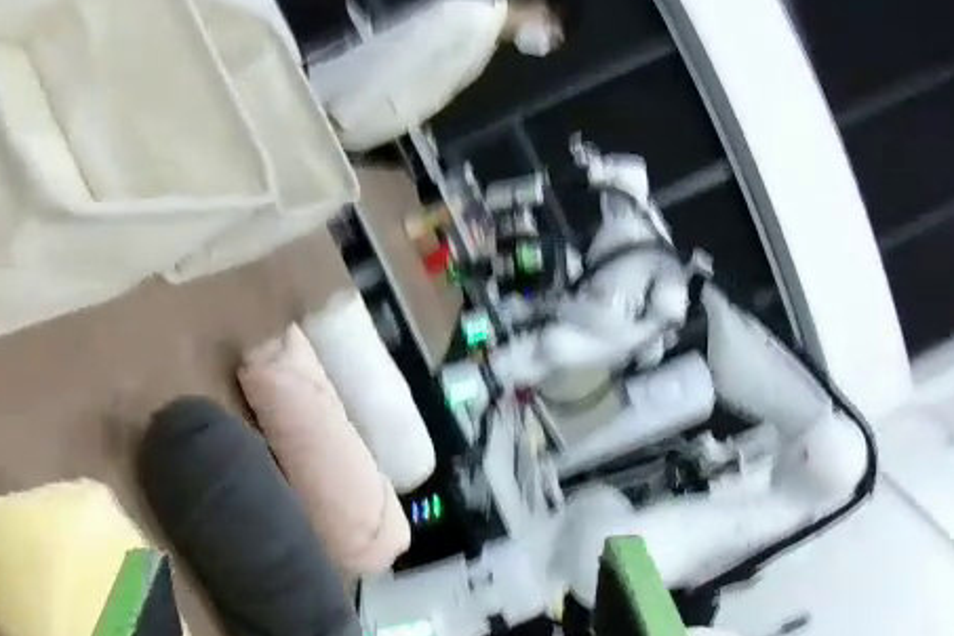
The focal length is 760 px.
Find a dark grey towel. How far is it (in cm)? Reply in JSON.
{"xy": [230, 514], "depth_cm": 44.2}
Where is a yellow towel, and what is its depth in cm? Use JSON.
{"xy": [36, 552], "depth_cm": 27.6}
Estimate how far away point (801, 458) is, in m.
0.861
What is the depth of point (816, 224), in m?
3.824
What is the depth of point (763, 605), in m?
3.345
